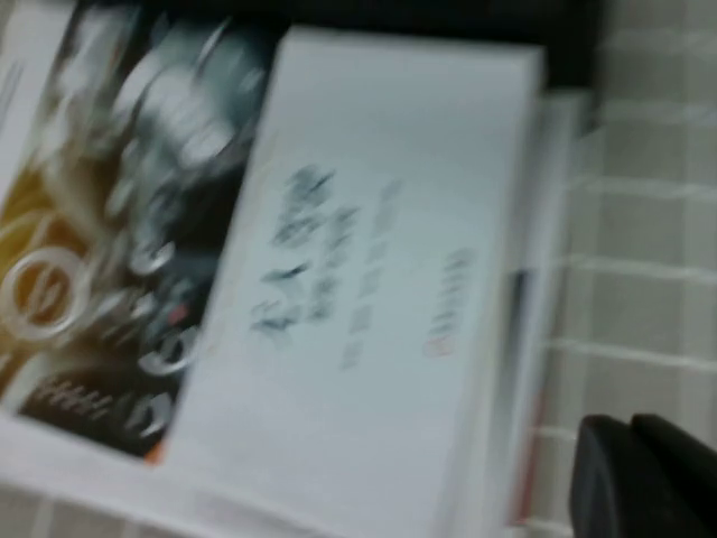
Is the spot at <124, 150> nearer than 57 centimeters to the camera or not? yes
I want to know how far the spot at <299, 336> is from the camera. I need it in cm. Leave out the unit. 27.3
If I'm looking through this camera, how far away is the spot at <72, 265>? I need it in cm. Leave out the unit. 30.3
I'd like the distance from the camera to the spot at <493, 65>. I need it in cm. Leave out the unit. 26.6
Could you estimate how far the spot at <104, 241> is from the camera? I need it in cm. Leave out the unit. 30.3
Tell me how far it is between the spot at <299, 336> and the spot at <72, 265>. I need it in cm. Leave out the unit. 11.2
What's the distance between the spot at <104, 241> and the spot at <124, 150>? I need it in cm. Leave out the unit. 4.3
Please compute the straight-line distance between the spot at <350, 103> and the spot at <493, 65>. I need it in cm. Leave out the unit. 6.0
